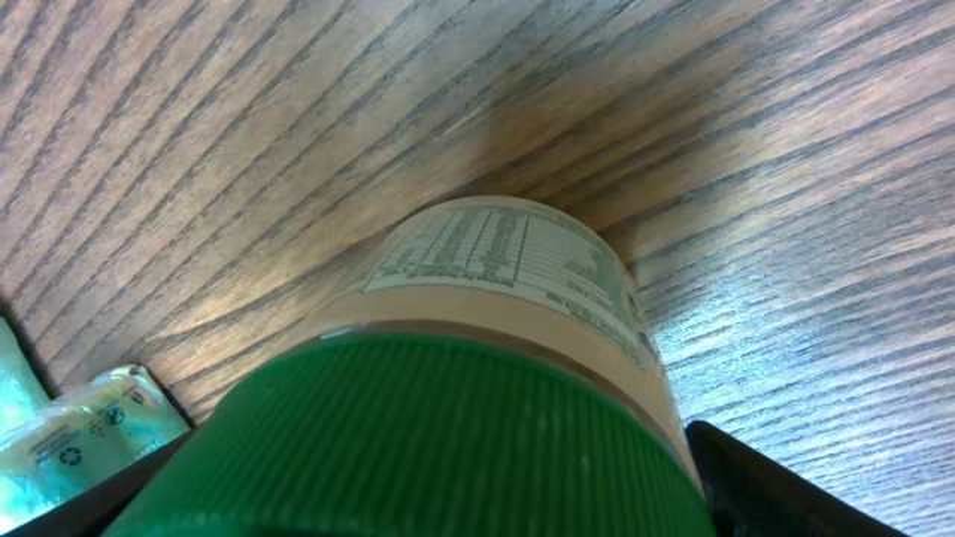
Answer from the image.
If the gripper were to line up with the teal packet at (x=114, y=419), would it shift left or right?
The answer is left.

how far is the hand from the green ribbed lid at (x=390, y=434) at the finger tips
I'd put it at 2 inches.

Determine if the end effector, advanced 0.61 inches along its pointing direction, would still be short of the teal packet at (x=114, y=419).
Yes

